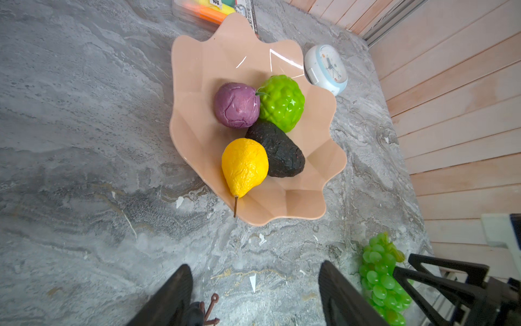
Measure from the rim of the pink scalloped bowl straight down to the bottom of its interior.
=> 6 cm.
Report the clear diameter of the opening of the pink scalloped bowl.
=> 24 cm.
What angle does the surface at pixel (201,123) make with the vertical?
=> 55°.
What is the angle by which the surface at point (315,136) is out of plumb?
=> 48°.
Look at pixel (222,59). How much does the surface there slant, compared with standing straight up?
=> 47°.
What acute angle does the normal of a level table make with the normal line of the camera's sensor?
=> 35°.
